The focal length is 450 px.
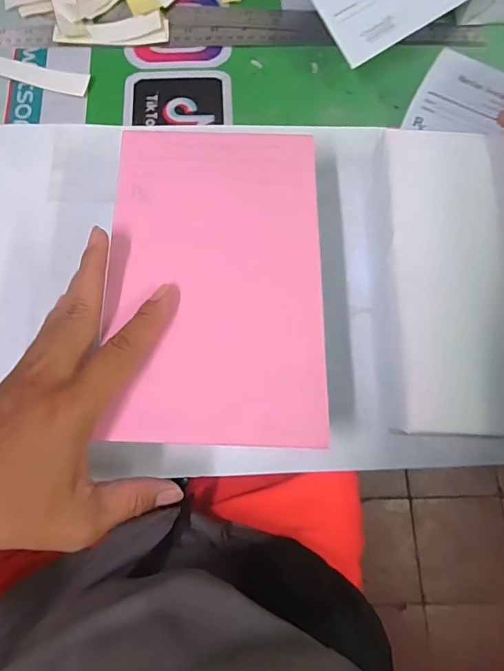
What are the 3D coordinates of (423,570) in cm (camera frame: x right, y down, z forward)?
(34.8, 48.1, 102.1)

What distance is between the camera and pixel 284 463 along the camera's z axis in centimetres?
32.6

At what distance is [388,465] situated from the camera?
1.064 feet

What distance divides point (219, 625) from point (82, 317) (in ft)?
0.790

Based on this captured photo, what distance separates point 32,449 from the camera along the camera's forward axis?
219 millimetres

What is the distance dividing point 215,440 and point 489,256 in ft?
0.704

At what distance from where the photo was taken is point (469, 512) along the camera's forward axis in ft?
3.493

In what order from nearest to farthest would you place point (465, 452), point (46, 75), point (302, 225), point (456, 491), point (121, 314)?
1. point (121, 314)
2. point (302, 225)
3. point (465, 452)
4. point (46, 75)
5. point (456, 491)

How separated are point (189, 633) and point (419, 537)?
2.770 feet

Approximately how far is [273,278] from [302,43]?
0.262 meters

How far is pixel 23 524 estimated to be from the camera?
21.8cm

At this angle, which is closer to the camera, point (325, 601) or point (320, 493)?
point (325, 601)

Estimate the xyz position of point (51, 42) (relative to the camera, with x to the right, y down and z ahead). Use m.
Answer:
(-0.186, -0.273, 0.381)

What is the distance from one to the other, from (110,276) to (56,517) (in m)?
0.139

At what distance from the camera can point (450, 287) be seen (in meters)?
0.309

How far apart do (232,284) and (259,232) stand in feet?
0.133

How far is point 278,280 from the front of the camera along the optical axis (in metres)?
0.294

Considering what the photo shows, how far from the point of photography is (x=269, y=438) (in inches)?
10.46

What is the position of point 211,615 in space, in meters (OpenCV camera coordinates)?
(-0.031, 0.198, 0.338)

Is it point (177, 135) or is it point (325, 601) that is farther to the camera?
point (325, 601)

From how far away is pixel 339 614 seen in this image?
40.4cm

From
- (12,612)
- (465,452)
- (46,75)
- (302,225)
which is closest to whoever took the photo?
(302,225)

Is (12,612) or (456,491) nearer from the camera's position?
(12,612)
